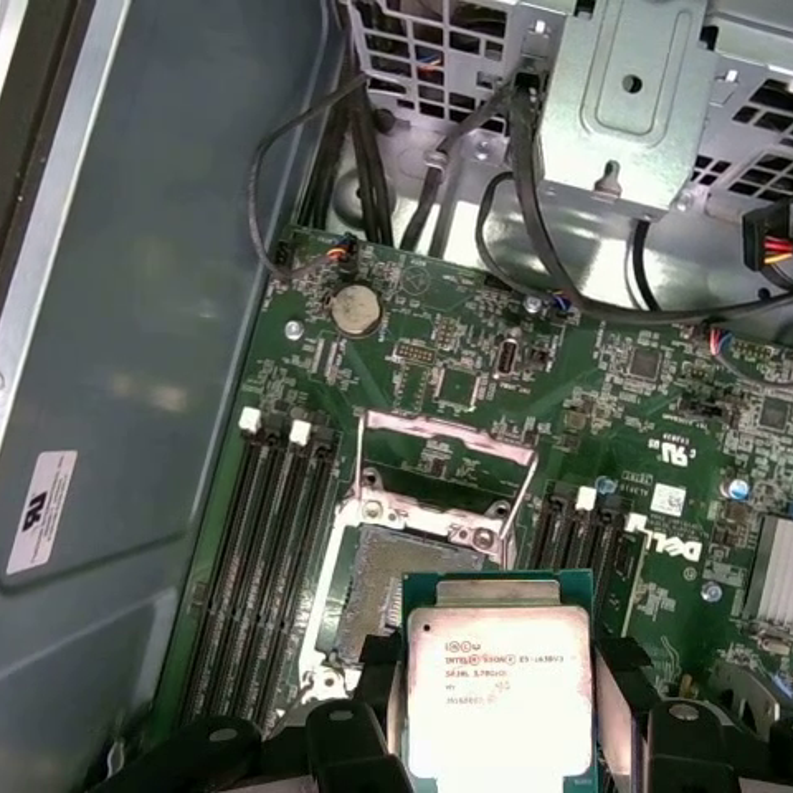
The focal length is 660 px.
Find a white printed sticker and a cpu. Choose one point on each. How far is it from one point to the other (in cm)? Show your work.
White printed sticker: pixel (43, 514), depth ≈ 16.0 cm
Cpu: pixel (499, 696), depth ≈ 14.7 cm
Offset in the image plane ≈ 11.9 cm
Depth offset = 16.0 − 14.7 = 1.3 cm
Distance = √(offset in the image plane² + depth offset²) = √(11.9² + 1.3²) = 12.0 cm
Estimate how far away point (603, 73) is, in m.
0.20
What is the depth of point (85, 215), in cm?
13.9
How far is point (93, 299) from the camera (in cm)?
15.3
